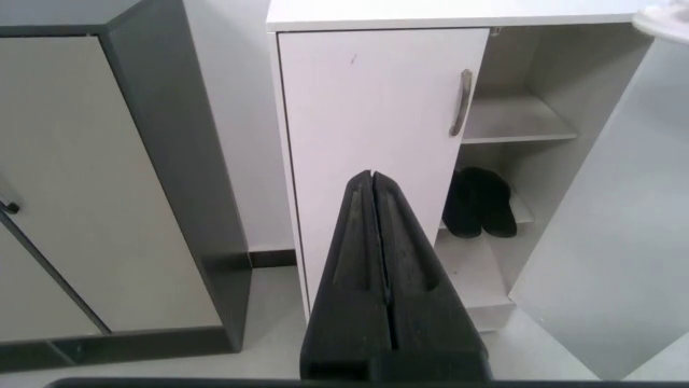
Out of the black slippers at (480, 205) and the surface at (170, 35), which is closer in?
(1) the black slippers at (480, 205)
(2) the surface at (170, 35)
2
Out of the surface at (160, 114) and the surface at (518, 108), which is closer in?
(1) the surface at (518, 108)
(2) the surface at (160, 114)
2
Out of the surface at (467, 231) and the surface at (679, 182), which is closer in?
(1) the surface at (679, 182)
(2) the surface at (467, 231)
1
Out of the surface at (508, 207) and the top shelf at (517, 119), which is closer in?
(1) the top shelf at (517, 119)
(2) the surface at (508, 207)
1
